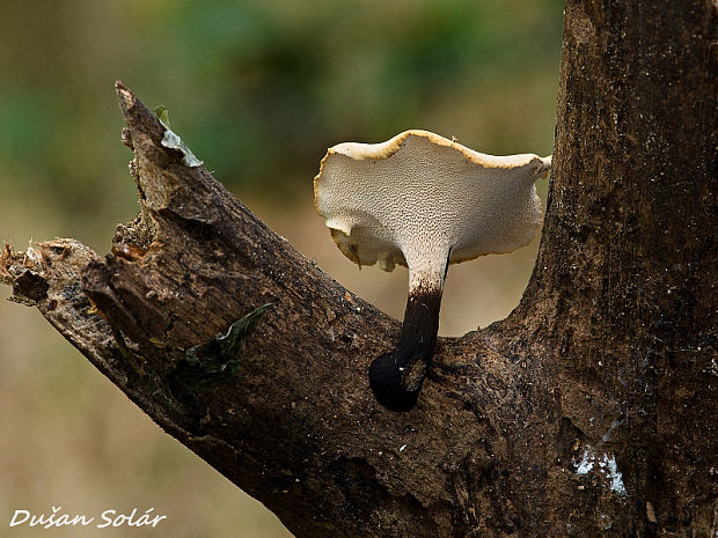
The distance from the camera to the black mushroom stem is 196 mm.
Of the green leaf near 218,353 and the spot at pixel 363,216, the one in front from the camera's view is the green leaf near 218,353.
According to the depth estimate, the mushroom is 206 mm from the camera.
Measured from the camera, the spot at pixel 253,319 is 182 mm away.
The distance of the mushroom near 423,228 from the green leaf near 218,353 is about 47 mm.
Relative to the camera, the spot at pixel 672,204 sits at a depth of 184 mm.
